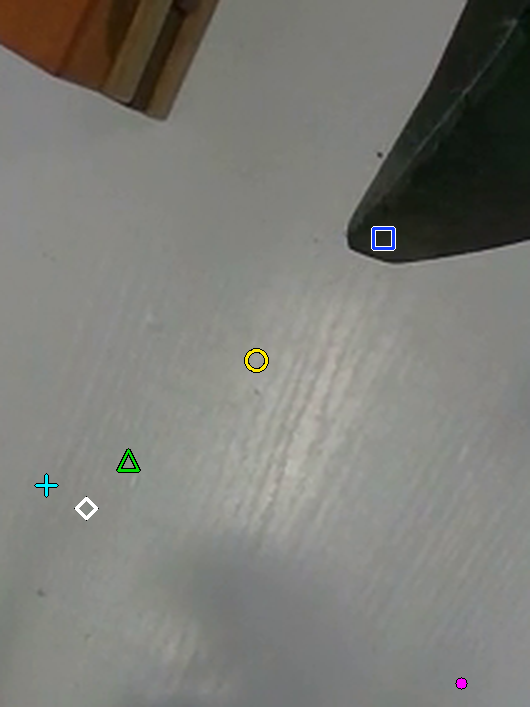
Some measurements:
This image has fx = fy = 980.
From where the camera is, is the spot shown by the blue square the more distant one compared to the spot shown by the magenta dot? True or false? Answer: False.
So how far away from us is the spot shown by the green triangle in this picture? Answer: 33.5 cm.
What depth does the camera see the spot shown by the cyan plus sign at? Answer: 34.2 cm.
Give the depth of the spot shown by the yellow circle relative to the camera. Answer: 32.2 cm.
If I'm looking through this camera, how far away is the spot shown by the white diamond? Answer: 34.0 cm.
